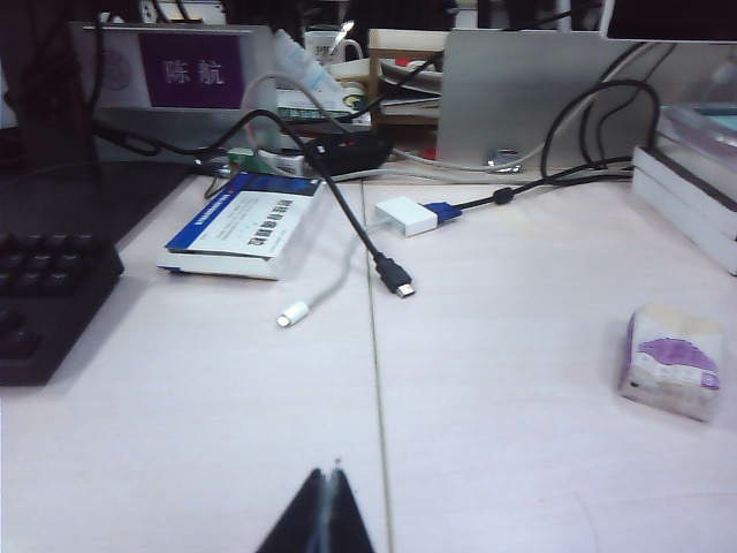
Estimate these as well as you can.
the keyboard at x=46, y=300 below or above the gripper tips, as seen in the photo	above
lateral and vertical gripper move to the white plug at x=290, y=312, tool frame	left: 5.7 centimetres and down: 12.7 centimetres
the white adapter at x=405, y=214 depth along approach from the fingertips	41.7 centimetres
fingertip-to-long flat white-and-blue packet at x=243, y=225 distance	39.6 centimetres
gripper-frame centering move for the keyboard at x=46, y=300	left: 21.1 centimetres and down: 10.1 centimetres
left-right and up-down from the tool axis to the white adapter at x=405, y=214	right: 3.2 centimetres and down: 11.6 centimetres
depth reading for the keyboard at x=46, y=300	34.5 centimetres
